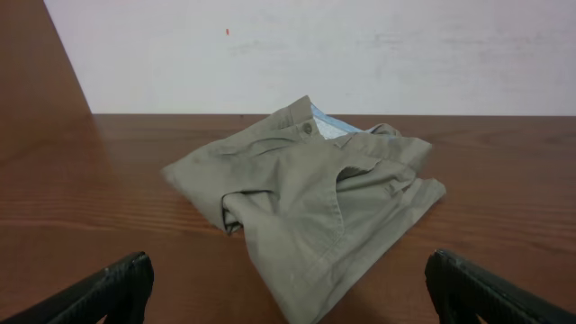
| L/R of the grey shorts @ (310,183) w.r.t. gripper | Right. |
